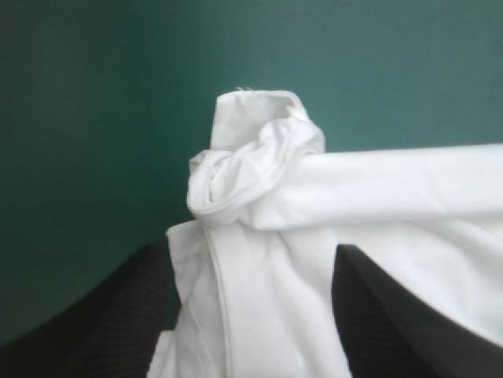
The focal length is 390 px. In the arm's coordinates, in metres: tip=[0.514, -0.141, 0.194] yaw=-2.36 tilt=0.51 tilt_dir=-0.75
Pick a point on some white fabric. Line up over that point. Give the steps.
White fabric: pixel (273, 201)
Going straight down, the gripper lands at: (256, 251)
Error right in the image ≈ 0.011 m
Error up in the image ≈ 0.028 m
Image right, in the arm's axes = (cos(yaw), sin(yaw)) = (cos(-2.36), sin(-2.36)) = (-0.710, -0.704)
Image up, in the arm's axes = (-sin(yaw), cos(yaw)) = (0.704, -0.710)
Move = error right · image right + error up · image up = 0.011 · (-0.710, -0.704) + 0.028 · (0.704, -0.710) = (0.012, -0.028) m
Goal = tip + move = (0.514, -0.141) + (0.012, -0.028) = (0.526, -0.169) m
Distance to move = √(0.012² + (-0.028)²) = 0.030 m
Already lined up (within 0.02 m)? 0.030 ≥ 0.02, so no
